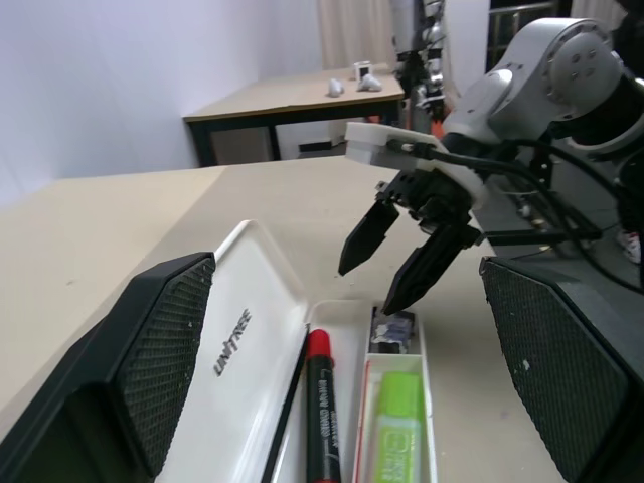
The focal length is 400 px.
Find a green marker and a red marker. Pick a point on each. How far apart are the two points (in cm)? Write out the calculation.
Green marker: pixel (396, 463), depth ≈ 20.0 cm
Red marker: pixel (323, 453), depth ≈ 20.6 cm
Offset across the image ≈ 3.8 cm
Depth offset = 20.6 - 20.0 = 0.6 cm
Total distance = sqrt(offset across the image^2 + depth offset^2) = sqrt(3.8^2 + 0.6^2) = 3.8 cm
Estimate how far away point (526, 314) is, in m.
0.08
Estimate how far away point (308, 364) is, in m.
0.26
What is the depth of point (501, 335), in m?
0.09
